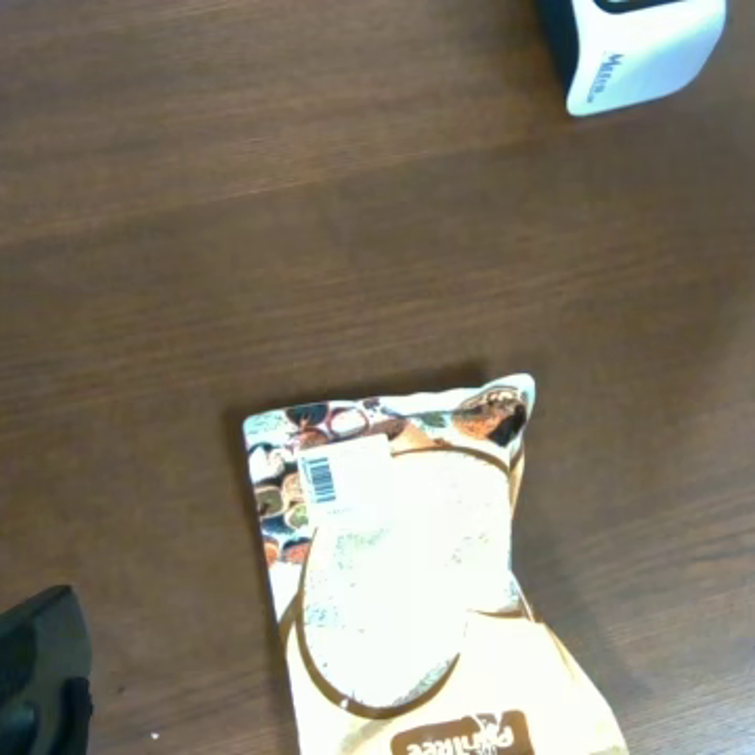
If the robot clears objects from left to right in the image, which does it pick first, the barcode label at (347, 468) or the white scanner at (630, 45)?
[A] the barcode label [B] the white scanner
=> A
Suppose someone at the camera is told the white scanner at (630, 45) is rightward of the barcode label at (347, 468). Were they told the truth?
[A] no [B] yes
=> B
